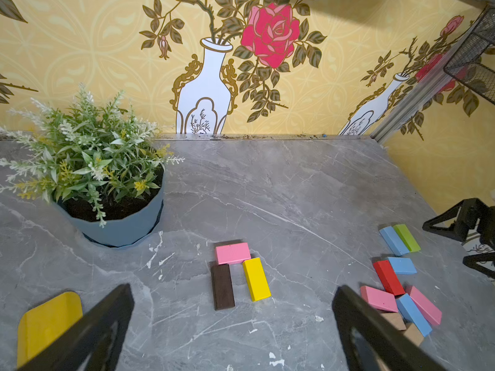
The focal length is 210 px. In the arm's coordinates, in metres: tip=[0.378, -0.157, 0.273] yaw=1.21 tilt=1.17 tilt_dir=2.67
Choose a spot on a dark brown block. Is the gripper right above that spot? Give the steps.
Dark brown block: pixel (220, 270)
Going straight down, the gripper lands at: (182, 339)
Gap right in the image ≈ 0.048 m
Gap up in the image ≈ 0.085 m
Image right, in the arm's axes = (cos(yaw), sin(yaw)) = (cos(1.21), sin(1.21)) = (0.353, 0.936)
Image up, in the arm's axes = (-sin(yaw), cos(yaw)) = (-0.936, 0.353)
Move = gap right * image right + gap up * image up = 0.048 * (0.353, 0.936) + 0.085 * (-0.936, 0.353) = (-0.063, 0.075) m
Target = tip + move = (0.378, -0.157) + (-0.063, 0.075) = (0.315, -0.082) m
Length of the move = sqrt((-0.063)^2 + 0.075^2) = 0.098 m
Lined up (within 0.02 m)? 0.098 >= 0.02, so no
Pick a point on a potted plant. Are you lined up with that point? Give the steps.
Potted plant: pixel (93, 169)
Going straight down, the gripper lands at: (182, 339)
Gap right in the image ≈ -0.110 m
Gap up in the image ≈ 0.103 m
Image right, in the arm's axes = (cos(yaw), sin(yaw)) = (cos(1.21), sin(1.21)) = (0.353, 0.936)
Image up, in the arm's axes = (-sin(yaw), cos(yaw)) = (-0.936, 0.353)
Move = gap right * image right + gap up * image up = -0.110 * (0.353, 0.936) + 0.103 * (-0.936, 0.353) = (-0.135, -0.067) m
Target = tip + move = (0.378, -0.157) + (-0.135, -0.067) = (0.243, -0.224) m
Length of the move = sqrt((-0.135)^2 + (-0.067)^2) = 0.151 m
Lined up (within 0.02 m)? 0.151 >= 0.02, so no
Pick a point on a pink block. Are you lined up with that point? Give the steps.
Pink block: pixel (380, 300)
Going straight down, the gripper lands at: (182, 339)
Gap right in the image ≈ 0.348 m
Gap up in the image ≈ 0.059 m
Image right, in the arm's axes = (cos(yaw), sin(yaw)) = (cos(1.21), sin(1.21)) = (0.353, 0.936)
Image up, in the arm's axes = (-sin(yaw), cos(yaw)) = (-0.936, 0.353)
Move = gap right * image right + gap up * image up = 0.348 * (0.353, 0.936) + 0.059 * (-0.936, 0.353) = (0.068, 0.347) m
Target = tip + move = (0.378, -0.157) + (0.068, 0.347) = (0.446, 0.190) m
Length of the move = sqrt(0.068^2 + 0.347^2) = 0.354 m
Lined up (within 0.02 m)? 0.354 >= 0.02, so no
